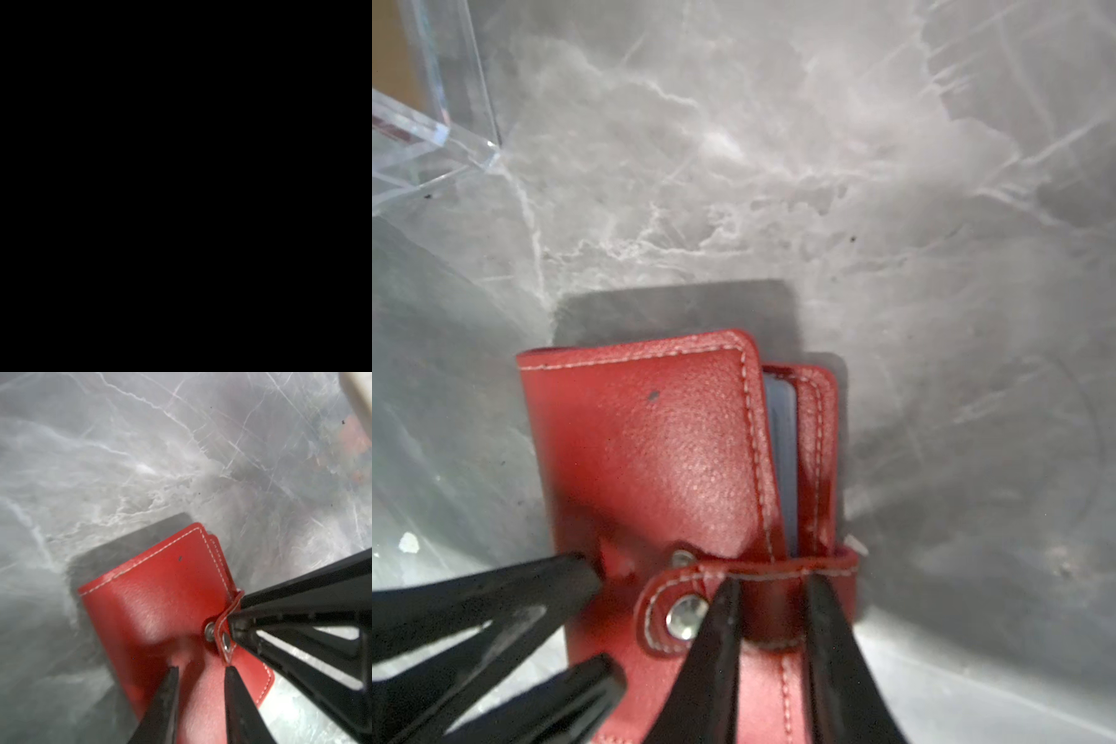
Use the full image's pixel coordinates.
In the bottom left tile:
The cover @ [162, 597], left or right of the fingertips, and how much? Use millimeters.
20 mm to the left

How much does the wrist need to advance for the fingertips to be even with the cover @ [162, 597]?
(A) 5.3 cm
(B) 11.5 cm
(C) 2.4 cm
C

